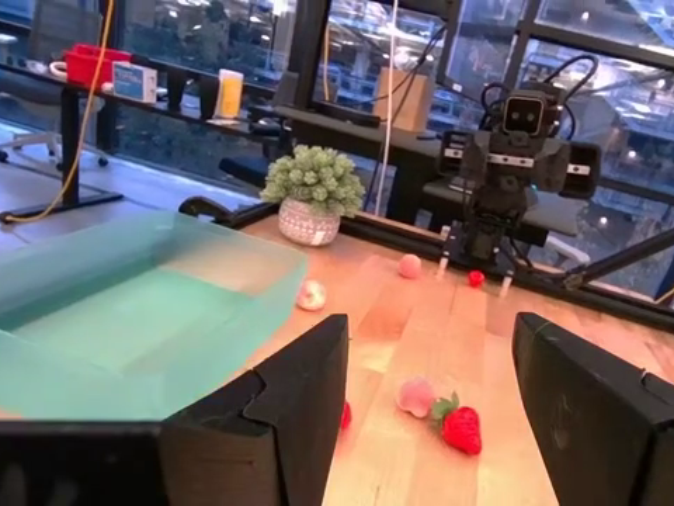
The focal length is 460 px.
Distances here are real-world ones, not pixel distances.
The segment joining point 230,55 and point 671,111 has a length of 2.95 m.
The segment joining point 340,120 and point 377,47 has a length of 2.01 m.
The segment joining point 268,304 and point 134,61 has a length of 2.52 m.
